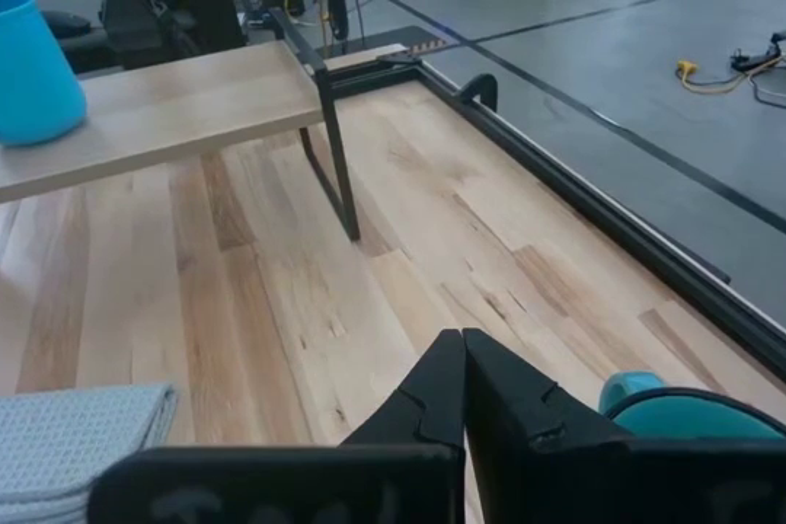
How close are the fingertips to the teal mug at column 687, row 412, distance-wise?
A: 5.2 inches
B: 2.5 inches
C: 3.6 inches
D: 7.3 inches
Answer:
D
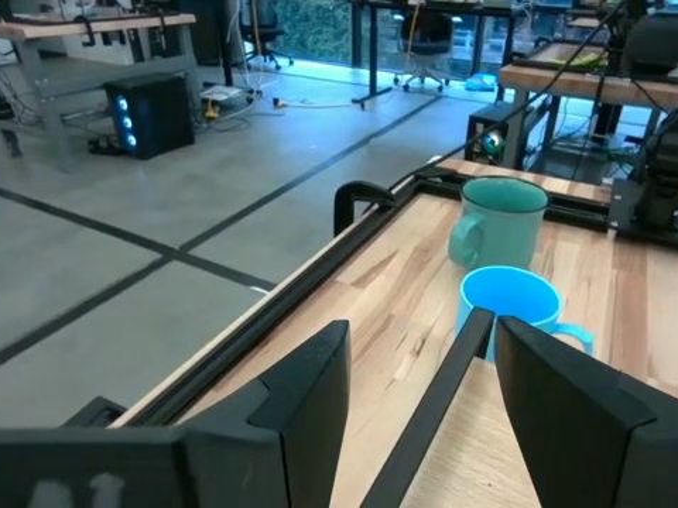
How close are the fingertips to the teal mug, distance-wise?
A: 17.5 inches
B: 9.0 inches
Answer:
A
